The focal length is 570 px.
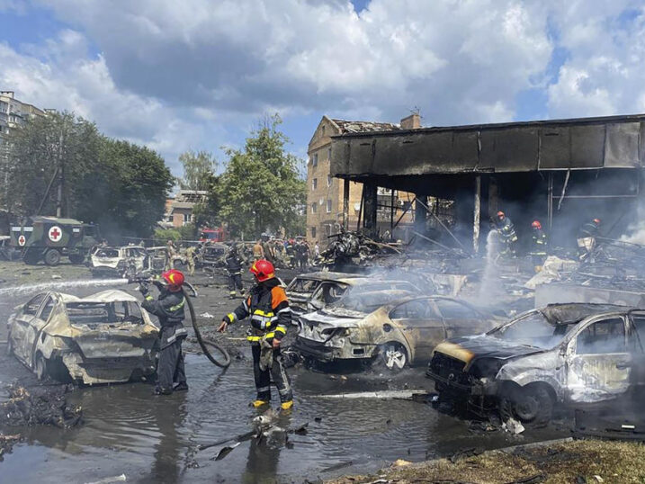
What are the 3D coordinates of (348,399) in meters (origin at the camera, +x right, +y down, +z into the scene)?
(0.37, 2.19, 7.95)

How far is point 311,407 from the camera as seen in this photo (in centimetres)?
764

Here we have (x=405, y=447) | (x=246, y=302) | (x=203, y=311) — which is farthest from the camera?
(x=203, y=311)

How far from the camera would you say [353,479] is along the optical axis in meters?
4.97

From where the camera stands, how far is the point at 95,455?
227 inches

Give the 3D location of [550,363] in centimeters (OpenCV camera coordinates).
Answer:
(270, 144, 661)

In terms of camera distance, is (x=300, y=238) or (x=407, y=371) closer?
(x=407, y=371)

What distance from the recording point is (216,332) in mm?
13558

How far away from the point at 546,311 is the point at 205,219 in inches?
2133

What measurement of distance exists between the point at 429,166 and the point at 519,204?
6.16 m

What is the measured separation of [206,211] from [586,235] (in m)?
47.0

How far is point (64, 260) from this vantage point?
31.8 metres

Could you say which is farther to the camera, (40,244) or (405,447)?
(40,244)

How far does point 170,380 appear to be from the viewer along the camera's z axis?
26.0 ft

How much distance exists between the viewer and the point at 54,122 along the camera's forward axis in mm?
44508

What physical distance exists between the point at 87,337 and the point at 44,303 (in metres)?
1.46

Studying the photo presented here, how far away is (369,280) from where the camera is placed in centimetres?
1059

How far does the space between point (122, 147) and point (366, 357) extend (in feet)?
164

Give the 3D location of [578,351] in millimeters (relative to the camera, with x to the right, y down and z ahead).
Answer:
(3110, 1325, 6779)

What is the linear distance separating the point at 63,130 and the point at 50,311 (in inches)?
1562

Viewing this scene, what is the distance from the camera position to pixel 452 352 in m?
7.21

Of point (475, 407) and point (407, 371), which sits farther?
point (407, 371)

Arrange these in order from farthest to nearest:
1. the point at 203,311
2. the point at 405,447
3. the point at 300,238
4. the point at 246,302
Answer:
the point at 300,238, the point at 203,311, the point at 246,302, the point at 405,447
